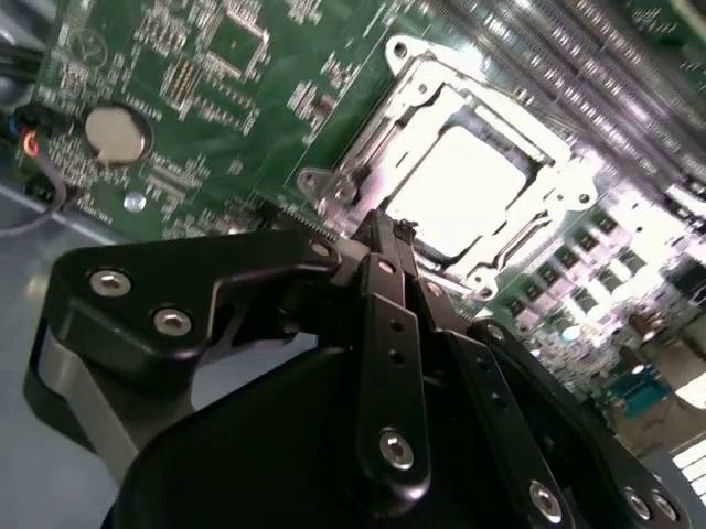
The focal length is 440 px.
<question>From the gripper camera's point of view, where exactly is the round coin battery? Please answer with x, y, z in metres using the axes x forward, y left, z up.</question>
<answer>(0.151, 0.082, 0.046)</answer>
